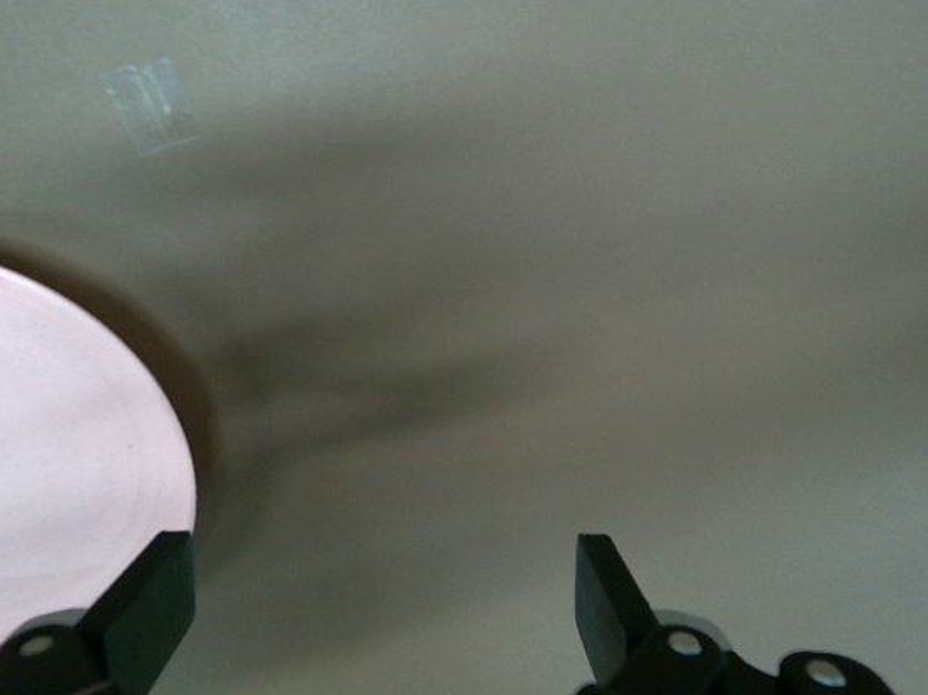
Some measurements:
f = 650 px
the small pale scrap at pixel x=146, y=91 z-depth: 23.2 cm
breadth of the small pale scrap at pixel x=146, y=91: 2.4 cm
